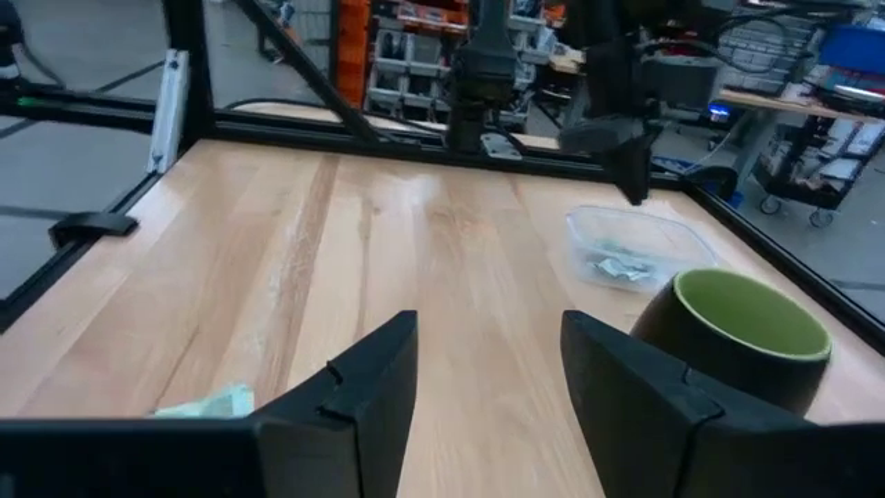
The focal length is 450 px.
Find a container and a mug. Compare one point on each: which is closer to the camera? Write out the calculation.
Container: pixel (634, 248), depth ≈ 51.6 cm
Mug: pixel (696, 327), depth ≈ 24.6 cm
Compare the depths: 24.6 < 51.6
Closer: mug
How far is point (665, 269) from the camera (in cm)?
48.6
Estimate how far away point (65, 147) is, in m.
2.166
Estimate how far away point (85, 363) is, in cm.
28.0
